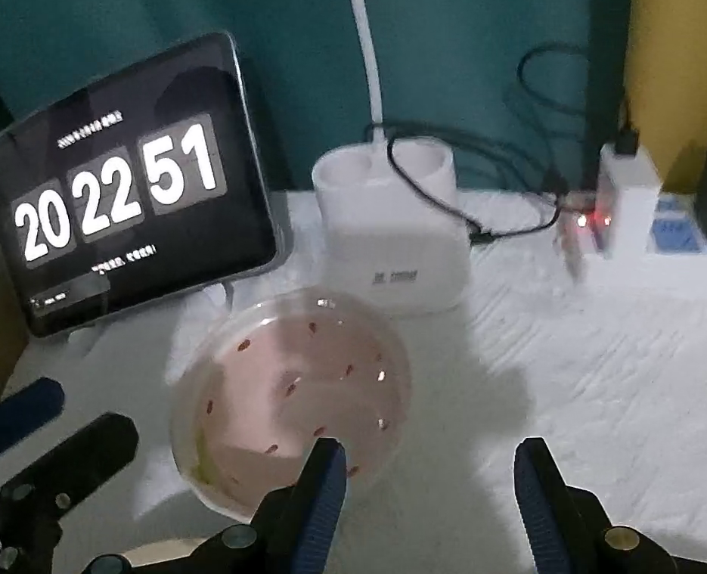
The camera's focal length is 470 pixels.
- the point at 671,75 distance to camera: 21 cm
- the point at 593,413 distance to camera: 22 cm
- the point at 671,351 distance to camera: 22 cm
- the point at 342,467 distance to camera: 11 cm
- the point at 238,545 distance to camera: 7 cm
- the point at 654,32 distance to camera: 20 cm
